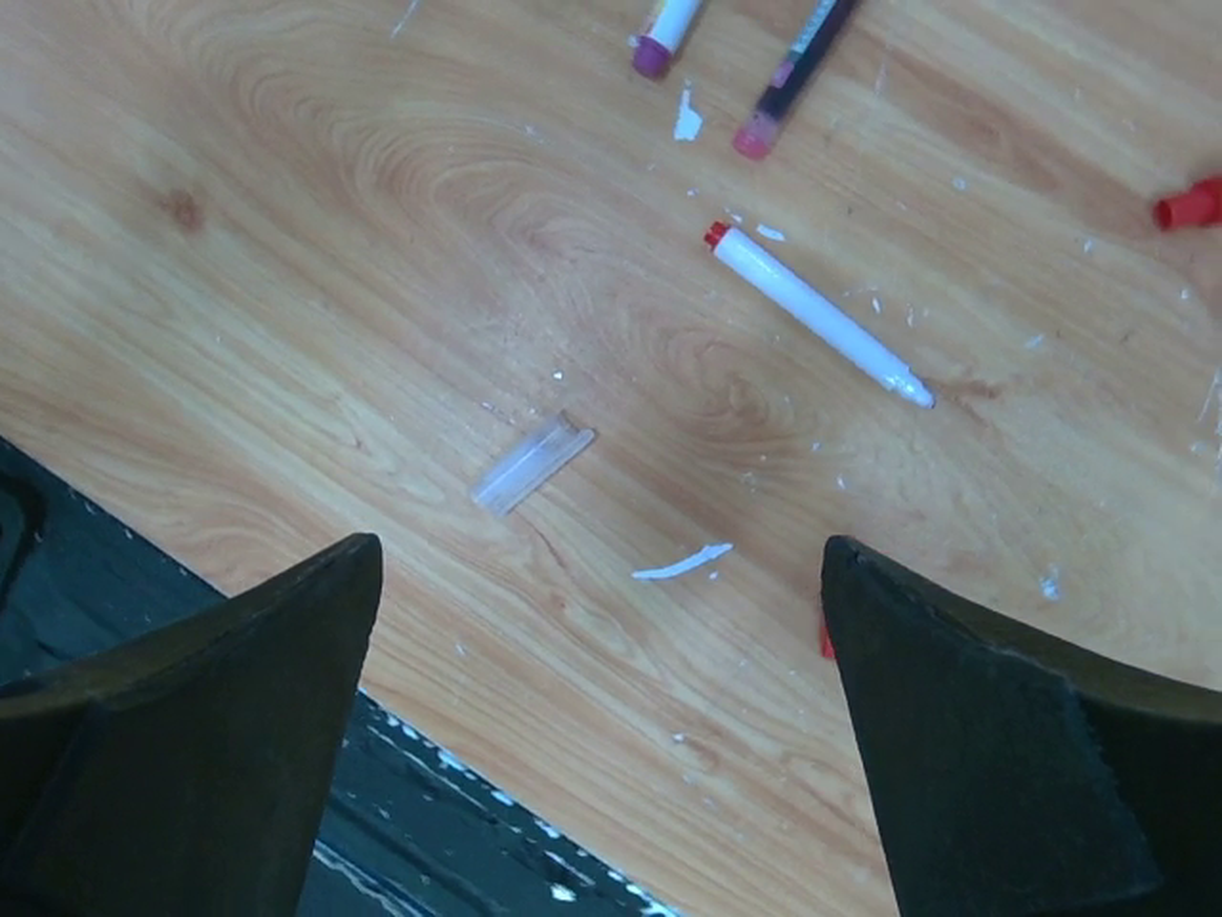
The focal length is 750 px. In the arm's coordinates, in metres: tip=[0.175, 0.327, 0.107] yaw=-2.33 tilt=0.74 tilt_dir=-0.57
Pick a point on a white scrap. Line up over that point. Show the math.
White scrap: pixel (711, 553)
Where the gripper would land: (634, 473)
Error right in the image ≈ 0.026 m
Error up in the image ≈ -0.025 m
Image right, in the arm's axes = (cos(yaw), sin(yaw)) = (cos(-2.33), sin(-2.33)) = (-0.688, -0.725)
Image up, in the arm's axes = (-sin(yaw), cos(yaw)) = (0.725, -0.688)
Move = error right × image right + error up × image up = 0.026 × (-0.688, -0.725) + (-0.025) × (0.725, -0.688) = (-0.036, -0.002) m
Target = tip + move = (0.175, 0.327) + (-0.036, -0.002) = (0.139, 0.325) m
Length of the move = √((-0.036)² + (-0.002)²) = 0.036 m
Lined up before moving (within 0.02 m)? 0.036 ≥ 0.02, so no
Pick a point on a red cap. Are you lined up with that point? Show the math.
Red cap: pixel (1177, 209)
Where the gripper would land: (634, 473)
Error right in the image ≈ 0.146 m
Error up in the image ≈ 0.077 m
Image right, in the arm's axes = (cos(yaw), sin(yaw)) = (cos(-2.33), sin(-2.33)) = (-0.688, -0.725)
Image up, in the arm's axes = (-sin(yaw), cos(yaw)) = (0.725, -0.688)
Move = error right × image right + error up × image up = 0.146 × (-0.688, -0.725) + 0.077 × (0.725, -0.688) = (-0.045, -0.159) m
Target = tip + move = (0.175, 0.327) + (-0.045, -0.159) = (0.130, 0.168) m
Length of the move = √((-0.045)² + (-0.159)²) = 0.165 m
Lined up (within 0.02 m)? 0.165 ≥ 0.02, so no
